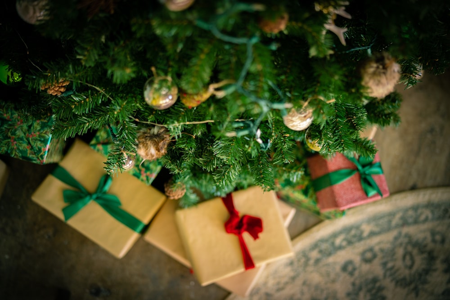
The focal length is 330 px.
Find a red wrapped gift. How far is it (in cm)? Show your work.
Position in the image: (346, 181)
Endpoints: (311, 177), (386, 183)
Apparent size = √((386 - 311)² + (183 - 177)²) = 75 px
Real size ≈ 17.7 cm
Distance = focal length × real size / apparent size = 330 × 17.7 / 75 = 77.9 cm
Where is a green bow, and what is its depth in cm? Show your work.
Position in the image: (96, 197)
Endpoints: (51, 173), (144, 225)
Apparent size = √((144 - 51)² + (225 - 173)²) = 107 px
Real size ≈ 25.9 cm
Distance = focal length × real size / apparent size = 330 × 25.9 / 107 = 79.9 cm
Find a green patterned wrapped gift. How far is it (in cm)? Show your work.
Position in the image: (138, 167)
Endpoints: (94, 136), (155, 176)
Apparent size = √((155 - 94)² + (176 - 136)²) = 73 px
Real size ≈ 17.5 cm
Distance = focal length × real size / apparent size = 330 × 17.5 / 73 = 79.1 cm
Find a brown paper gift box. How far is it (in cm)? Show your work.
Position in the image: (176, 249)
Endpoints: (147, 230), (263, 266)
Apparent size = √((263 - 147)² + (266 - 230)²) = 121 px
Real size ≈ 31.4 cm
Distance = focal length × real size / apparent size = 330 × 31.4 / 121 = 85.6 cm
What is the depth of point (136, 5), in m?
0.473
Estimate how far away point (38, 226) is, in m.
0.953
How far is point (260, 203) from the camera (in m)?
0.818
